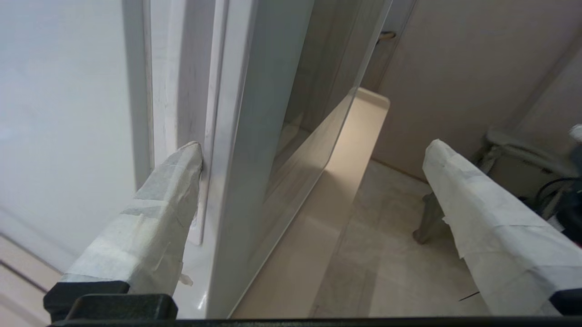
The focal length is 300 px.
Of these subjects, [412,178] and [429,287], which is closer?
[429,287]

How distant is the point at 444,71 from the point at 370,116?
1.317 meters

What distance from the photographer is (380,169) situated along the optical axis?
230.8 cm

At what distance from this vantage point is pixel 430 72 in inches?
72.74

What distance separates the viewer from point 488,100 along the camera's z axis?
1.804 meters

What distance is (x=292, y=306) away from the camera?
0.329 m

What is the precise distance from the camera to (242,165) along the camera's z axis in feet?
0.518

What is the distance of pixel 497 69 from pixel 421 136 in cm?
58.0

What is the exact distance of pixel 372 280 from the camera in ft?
4.882

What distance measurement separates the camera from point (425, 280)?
1.592 metres

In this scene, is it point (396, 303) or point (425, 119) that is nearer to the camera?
point (396, 303)

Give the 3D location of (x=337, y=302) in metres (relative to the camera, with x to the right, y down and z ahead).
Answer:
(0.212, 0.615, 1.339)

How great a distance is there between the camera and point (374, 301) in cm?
140.2

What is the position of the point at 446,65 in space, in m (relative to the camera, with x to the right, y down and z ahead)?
(0.947, -0.618, 1.793)

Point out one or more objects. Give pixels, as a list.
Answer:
- door (246, 136)

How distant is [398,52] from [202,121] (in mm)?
1996

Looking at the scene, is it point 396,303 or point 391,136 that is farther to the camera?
point 391,136

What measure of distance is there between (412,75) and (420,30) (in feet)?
0.871
